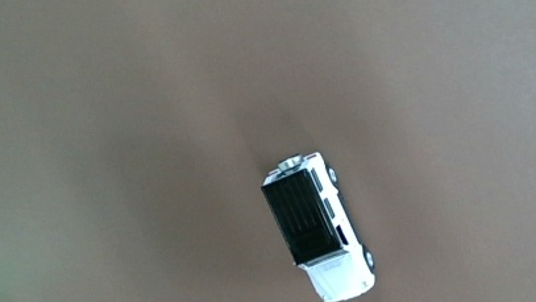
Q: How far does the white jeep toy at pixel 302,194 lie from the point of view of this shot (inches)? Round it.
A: 16 in.
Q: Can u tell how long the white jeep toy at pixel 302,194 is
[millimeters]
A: 128 mm.
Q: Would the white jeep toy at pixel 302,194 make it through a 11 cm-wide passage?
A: Yes.
